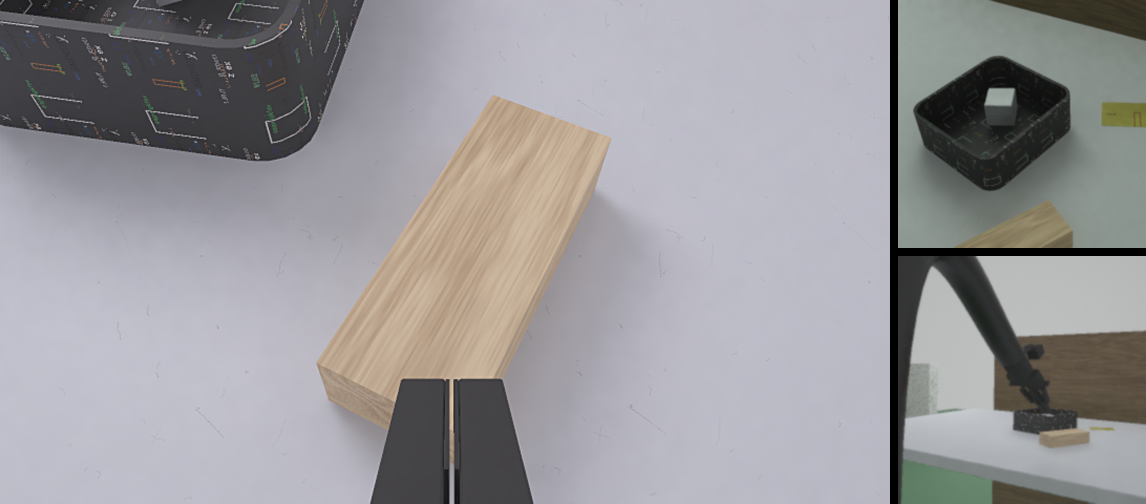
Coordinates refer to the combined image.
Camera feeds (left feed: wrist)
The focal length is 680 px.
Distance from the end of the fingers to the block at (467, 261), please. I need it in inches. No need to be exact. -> 4
